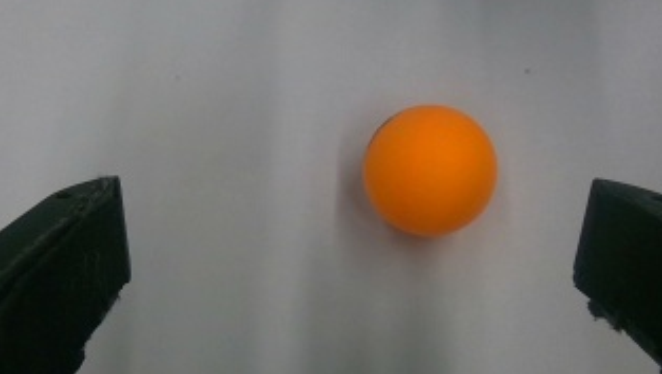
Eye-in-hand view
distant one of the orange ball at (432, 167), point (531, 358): Point (531, 358).
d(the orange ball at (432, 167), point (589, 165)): 0.07 meters.
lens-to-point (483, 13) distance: 0.18 meters.
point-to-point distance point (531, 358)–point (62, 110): 0.20 meters.
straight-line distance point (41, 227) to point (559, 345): 0.15 meters.
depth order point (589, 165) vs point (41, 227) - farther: Point (589, 165).
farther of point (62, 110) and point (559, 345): Point (62, 110).
